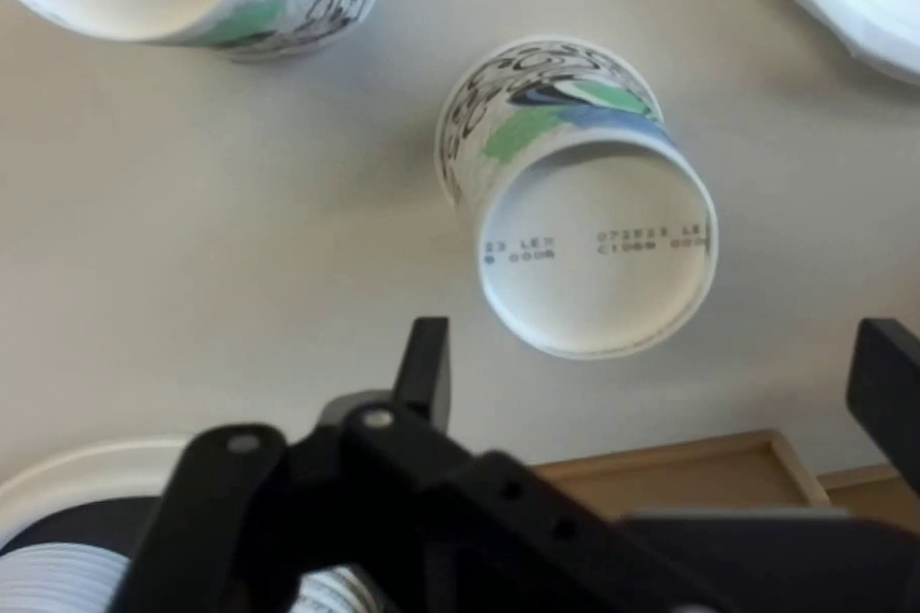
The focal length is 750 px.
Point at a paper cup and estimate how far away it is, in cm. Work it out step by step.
Pixel: (573, 186)
Endpoints: (474, 236), (682, 156)
Span in the image = √((682 − 474)² + (236 − 156)²) = 223 px
True span ≈ 5.0 cm
Depth = focal length × true span / span in the image = 750 × 5.0 / 223 = 16.8 cm
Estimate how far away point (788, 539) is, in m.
0.092
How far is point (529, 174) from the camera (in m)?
0.167
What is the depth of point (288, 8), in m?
0.189
